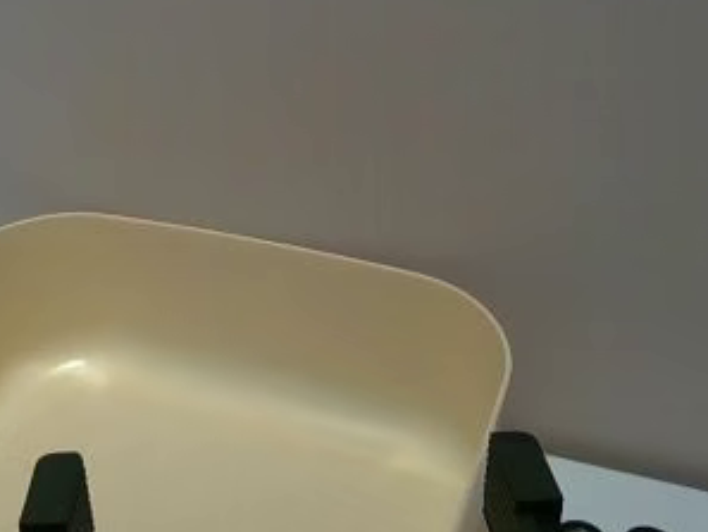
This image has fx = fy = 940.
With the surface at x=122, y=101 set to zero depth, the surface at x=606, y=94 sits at -6.7 centimetres.
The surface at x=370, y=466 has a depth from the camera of 38.7 centimetres.
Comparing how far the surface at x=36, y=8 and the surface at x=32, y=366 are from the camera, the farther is the surface at x=32, y=366.
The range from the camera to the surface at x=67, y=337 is 43.6 centimetres.
